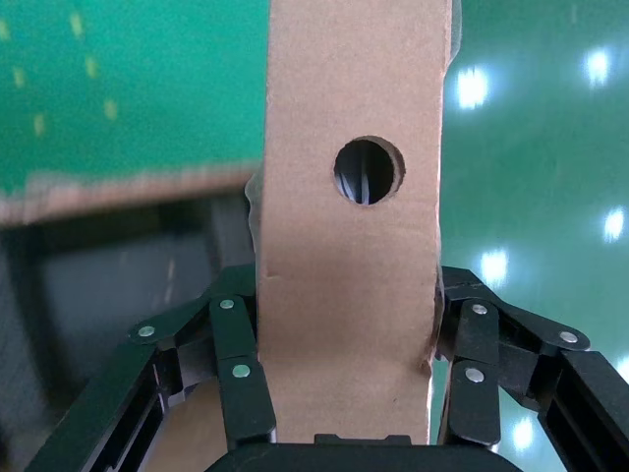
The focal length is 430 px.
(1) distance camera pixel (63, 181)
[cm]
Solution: It's about 49.7 cm away.
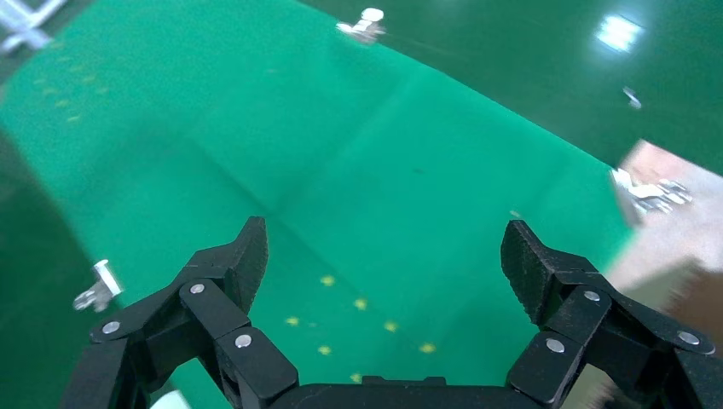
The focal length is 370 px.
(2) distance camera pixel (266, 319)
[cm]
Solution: It's about 51.8 cm away.
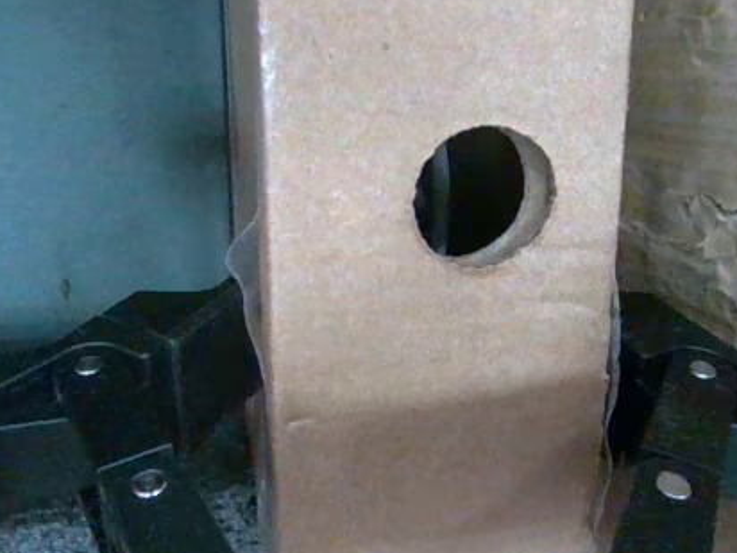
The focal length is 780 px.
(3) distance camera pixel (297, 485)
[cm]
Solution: It's about 12.0 cm away.
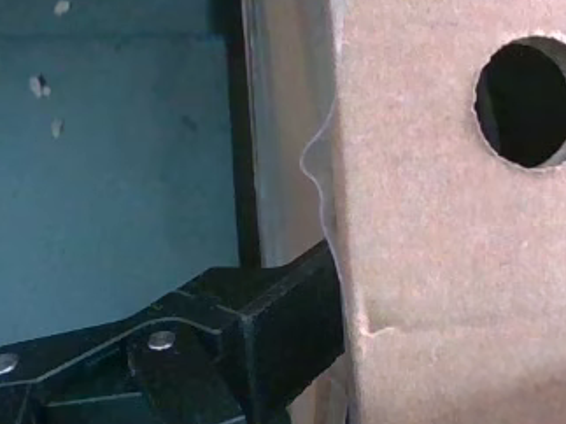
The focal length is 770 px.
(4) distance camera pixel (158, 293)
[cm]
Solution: It's about 39.6 cm away.
